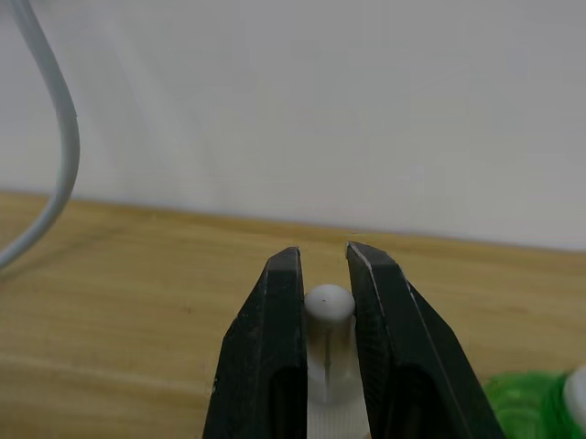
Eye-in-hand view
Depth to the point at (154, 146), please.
190 mm
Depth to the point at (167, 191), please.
206 mm
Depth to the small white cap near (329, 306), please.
81 mm
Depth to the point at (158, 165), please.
197 mm
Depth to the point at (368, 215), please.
195 mm
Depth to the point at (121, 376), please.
128 mm
